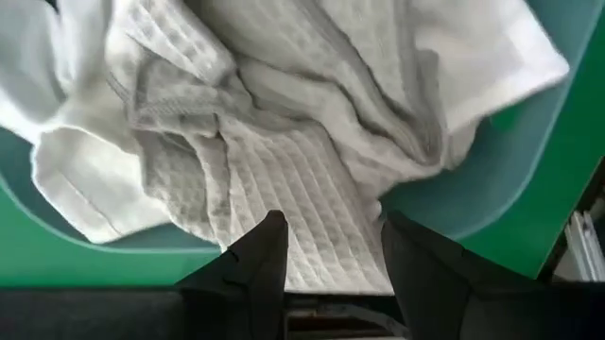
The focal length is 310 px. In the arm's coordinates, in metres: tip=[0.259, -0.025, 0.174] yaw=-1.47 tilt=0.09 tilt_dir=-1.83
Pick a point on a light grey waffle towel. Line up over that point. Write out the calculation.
Light grey waffle towel: pixel (283, 179)
Going straight down, the gripper lands at: (318, 180)
Offset right in the image: about -0.018 m
Offset up in the image: about -0.001 m
Image right, in the arm's axes = (cos(yaw), sin(yaw)) = (cos(-1.47), sin(-1.47)) = (0.101, -0.995)
Image up, in the arm's axes = (-sin(yaw), cos(yaw)) = (0.995, 0.101)
Move = offset right * image right + offset up * image up = -0.018 * (0.101, -0.995) + (-0.001) * (0.995, 0.101) = (-0.003, 0.018) m
Goal = tip + move = (0.259, -0.025) + (-0.003, 0.018) = (0.256, -0.007) m
Length of the move = sqrt((-0.003)^2 + 0.018^2) = 0.018 m
Lined up before moving (within 0.02 m)? 0.018 < 0.02, so yes
